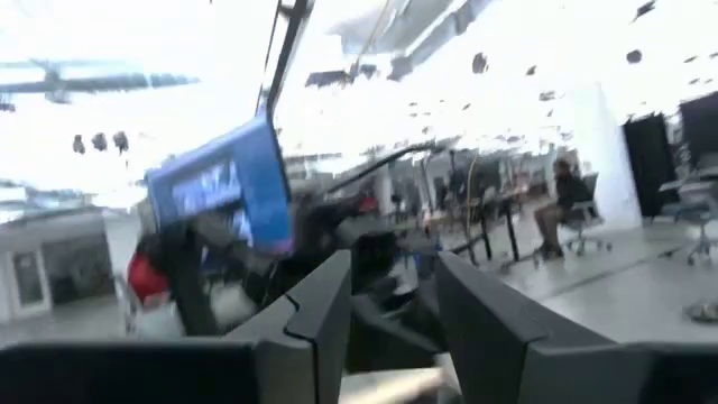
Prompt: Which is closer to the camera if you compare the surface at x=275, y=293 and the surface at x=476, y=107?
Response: It looks like the surface at x=275, y=293 is nearer.

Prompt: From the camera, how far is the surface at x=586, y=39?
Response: Somewhere near 4.45 m.

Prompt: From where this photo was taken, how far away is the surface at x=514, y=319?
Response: Around 0.06 m.

